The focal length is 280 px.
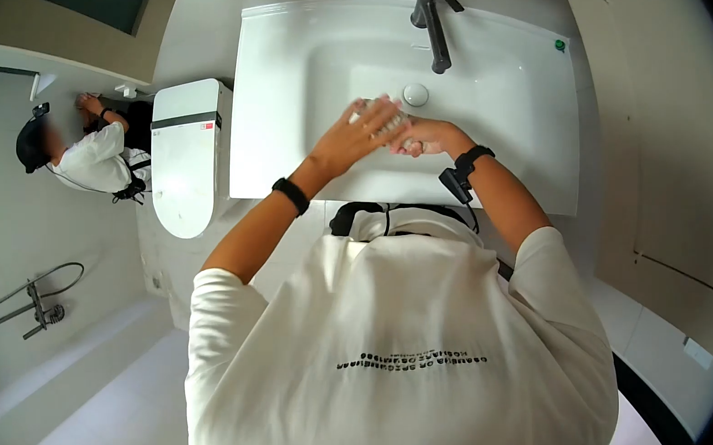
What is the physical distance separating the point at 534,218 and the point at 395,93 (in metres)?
0.498

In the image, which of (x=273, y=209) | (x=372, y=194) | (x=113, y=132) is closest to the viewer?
(x=273, y=209)

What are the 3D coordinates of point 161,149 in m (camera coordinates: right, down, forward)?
(-0.867, -0.325, 1.004)

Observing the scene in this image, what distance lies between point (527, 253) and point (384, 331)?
0.209 meters

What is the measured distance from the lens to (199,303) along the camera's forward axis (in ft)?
1.018

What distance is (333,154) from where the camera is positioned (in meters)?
0.440

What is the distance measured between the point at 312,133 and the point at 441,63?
12.75 inches

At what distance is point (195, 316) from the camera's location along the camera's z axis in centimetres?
29.8

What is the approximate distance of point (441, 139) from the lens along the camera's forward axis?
46.6cm

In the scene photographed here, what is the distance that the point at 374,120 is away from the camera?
435mm

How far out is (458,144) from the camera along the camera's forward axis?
440 mm

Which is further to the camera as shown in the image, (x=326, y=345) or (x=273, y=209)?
(x=273, y=209)

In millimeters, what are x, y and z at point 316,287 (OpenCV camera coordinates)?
(-54, 90, 373)

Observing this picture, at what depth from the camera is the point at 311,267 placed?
1.298 feet

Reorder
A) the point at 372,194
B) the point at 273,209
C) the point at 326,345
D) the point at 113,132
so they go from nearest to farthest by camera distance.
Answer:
the point at 326,345, the point at 273,209, the point at 372,194, the point at 113,132

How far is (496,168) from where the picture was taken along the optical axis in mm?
391

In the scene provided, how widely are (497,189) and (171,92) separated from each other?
1.294 m

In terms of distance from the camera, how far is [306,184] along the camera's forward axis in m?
0.429

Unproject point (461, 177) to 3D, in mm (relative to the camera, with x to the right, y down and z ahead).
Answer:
(178, -75, 449)

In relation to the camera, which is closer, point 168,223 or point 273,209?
point 273,209

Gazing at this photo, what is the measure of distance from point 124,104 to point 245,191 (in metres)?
1.277

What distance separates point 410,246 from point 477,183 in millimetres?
150
